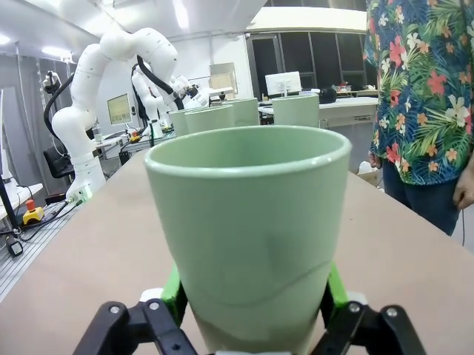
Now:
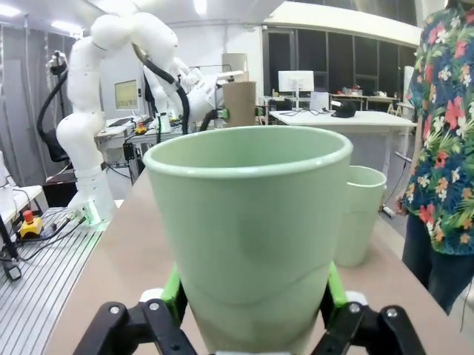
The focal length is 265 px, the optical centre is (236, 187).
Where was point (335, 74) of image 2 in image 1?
[322, 73]
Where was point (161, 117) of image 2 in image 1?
[152, 124]
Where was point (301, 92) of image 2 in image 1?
[289, 94]
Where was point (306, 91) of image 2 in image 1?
[294, 92]
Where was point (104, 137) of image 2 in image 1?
[101, 148]
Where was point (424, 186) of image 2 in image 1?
[385, 127]
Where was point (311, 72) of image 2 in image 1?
[297, 73]
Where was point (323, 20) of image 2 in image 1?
[303, 21]
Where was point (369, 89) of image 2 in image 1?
[357, 83]
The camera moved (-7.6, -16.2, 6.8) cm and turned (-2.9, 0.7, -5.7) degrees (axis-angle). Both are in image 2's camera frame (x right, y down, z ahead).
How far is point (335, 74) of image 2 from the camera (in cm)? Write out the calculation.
In image 1: (322, 73)
Lens distortion: too large to triangulate
Estimated depth ~ 595.3 cm
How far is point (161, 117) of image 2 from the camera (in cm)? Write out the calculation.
In image 1: (152, 124)
Lens distortion: too large to triangulate
Estimated depth ~ 237.4 cm
